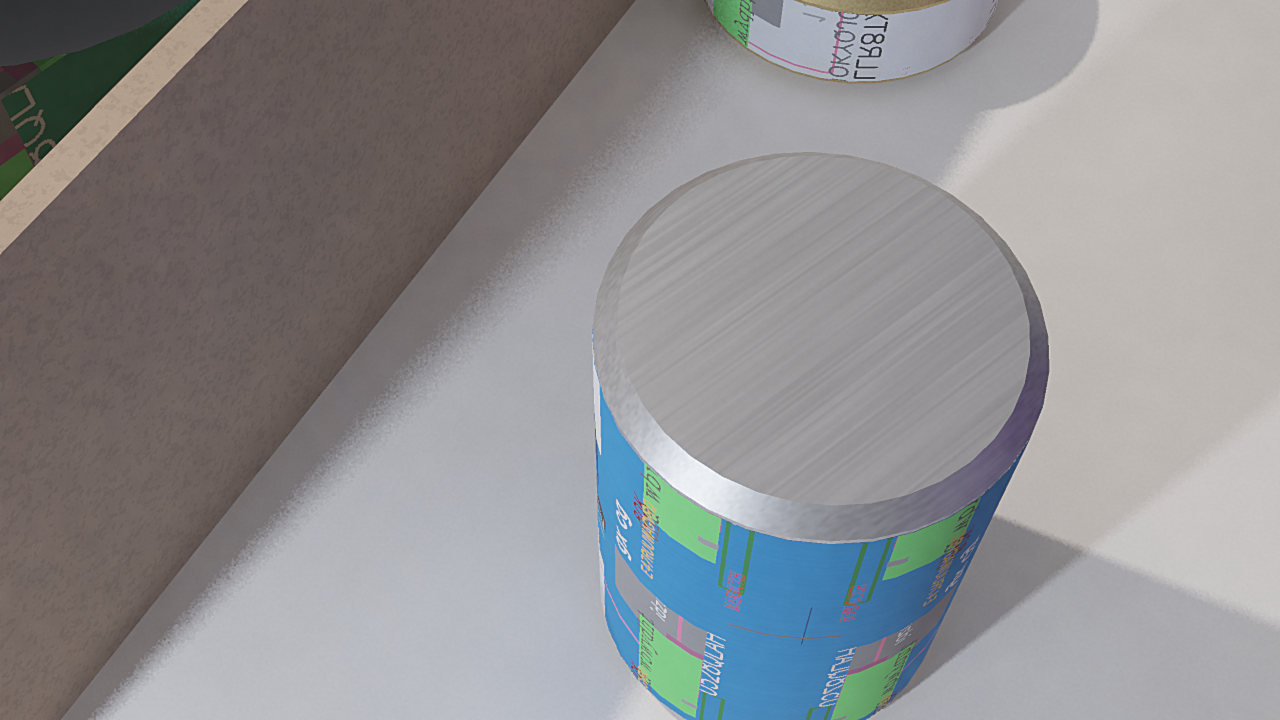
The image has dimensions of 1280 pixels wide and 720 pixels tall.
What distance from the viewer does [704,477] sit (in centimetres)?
23.5

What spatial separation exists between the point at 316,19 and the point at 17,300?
0.258ft

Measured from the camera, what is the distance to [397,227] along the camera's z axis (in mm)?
363

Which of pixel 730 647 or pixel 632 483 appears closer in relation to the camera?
pixel 632 483

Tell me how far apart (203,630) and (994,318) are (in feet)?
0.612

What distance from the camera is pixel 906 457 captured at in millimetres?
236

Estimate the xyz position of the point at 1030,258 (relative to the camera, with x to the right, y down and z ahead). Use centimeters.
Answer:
(9.8, -2.5, 38.9)

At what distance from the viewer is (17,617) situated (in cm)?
29.3

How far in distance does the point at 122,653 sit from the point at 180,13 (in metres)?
0.162

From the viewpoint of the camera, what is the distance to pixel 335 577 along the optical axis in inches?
13.51

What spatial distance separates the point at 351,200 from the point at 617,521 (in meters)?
0.106

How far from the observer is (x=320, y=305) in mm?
346

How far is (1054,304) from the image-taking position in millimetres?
382

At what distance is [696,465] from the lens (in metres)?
0.236

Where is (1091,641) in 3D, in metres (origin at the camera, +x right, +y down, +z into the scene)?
(0.098, 0.061, 0.337)

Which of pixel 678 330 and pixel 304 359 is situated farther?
pixel 304 359

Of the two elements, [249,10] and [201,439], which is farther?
[201,439]
